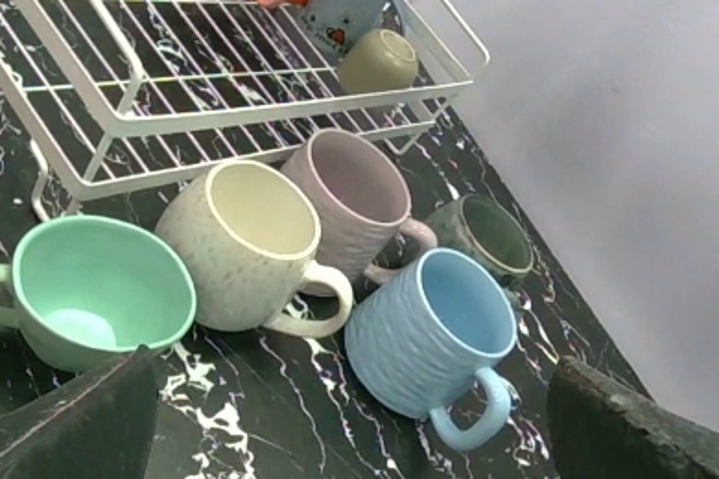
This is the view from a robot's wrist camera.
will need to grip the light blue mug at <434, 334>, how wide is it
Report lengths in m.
0.119 metres
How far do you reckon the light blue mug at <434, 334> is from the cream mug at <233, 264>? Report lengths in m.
0.143 metres
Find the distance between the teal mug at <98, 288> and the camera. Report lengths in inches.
16.3 inches
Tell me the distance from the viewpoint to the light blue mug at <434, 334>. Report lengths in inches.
18.6 inches
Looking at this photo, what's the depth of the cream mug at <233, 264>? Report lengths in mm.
412 millimetres
